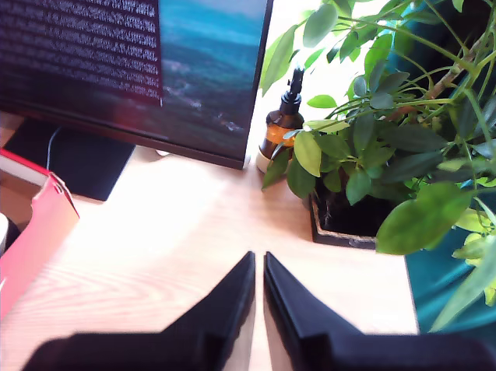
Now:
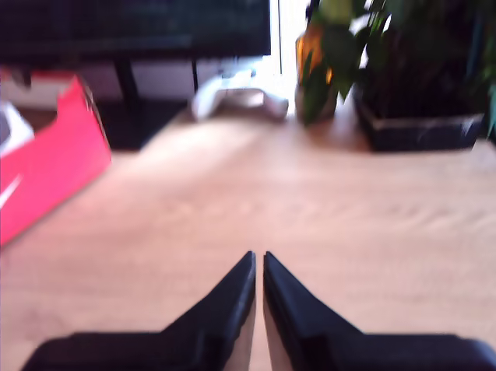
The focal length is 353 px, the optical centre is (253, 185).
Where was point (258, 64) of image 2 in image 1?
hidden
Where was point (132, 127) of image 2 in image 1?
[94, 159]
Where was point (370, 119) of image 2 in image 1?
[317, 222]
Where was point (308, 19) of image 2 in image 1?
[283, 108]
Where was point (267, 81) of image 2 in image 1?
hidden
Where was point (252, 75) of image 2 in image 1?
hidden
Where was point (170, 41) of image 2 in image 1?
[147, 131]
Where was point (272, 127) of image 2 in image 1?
[233, 184]
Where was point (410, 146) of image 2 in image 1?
[342, 244]
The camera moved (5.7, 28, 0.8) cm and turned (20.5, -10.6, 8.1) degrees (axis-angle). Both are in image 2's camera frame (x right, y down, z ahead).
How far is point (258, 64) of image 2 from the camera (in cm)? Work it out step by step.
Same point in image 1: hidden, so can't triangulate
Depth ≈ 58.7 cm
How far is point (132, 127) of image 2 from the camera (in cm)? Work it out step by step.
Same point in image 1: (94, 159)
Lens distortion: small
Without the rotation = (94, 159) rotated by (-20.5, 10.6, -8.1) degrees = (169, 304)
Parallax in y = 304 - 127 = 177 px
Pixels from centre = 304 - 185 = 119 px
Depth = (focal length · move down - pixels from centre · move ahead) / parallax = (353 · 28 - 119 · 0.8) / 177 = (9884 - 95.2) / 177 = 9788.8 / 177 = 55.3 cm
